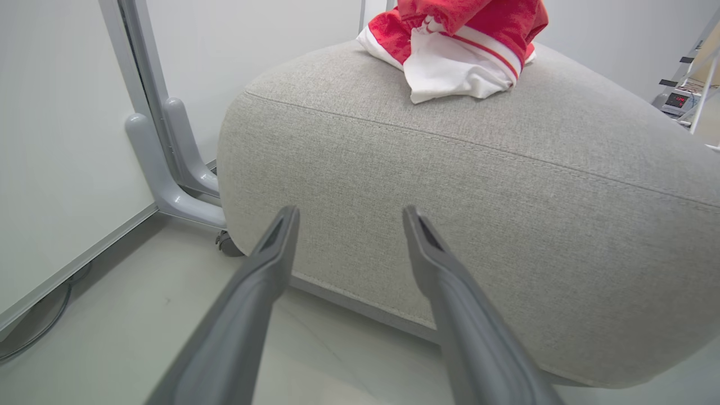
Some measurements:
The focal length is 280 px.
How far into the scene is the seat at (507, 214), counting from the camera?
Looks like 22.2 cm.

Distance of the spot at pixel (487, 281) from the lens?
25.3 cm.

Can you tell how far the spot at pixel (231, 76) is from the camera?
61.7 cm or so.

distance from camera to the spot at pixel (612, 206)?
Roughly 20.2 cm.

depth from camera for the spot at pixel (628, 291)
21.0 cm, roughly.

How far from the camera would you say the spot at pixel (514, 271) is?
I'd say 23.8 cm.

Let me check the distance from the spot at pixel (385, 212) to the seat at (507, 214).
That's roughly 10.2 cm.

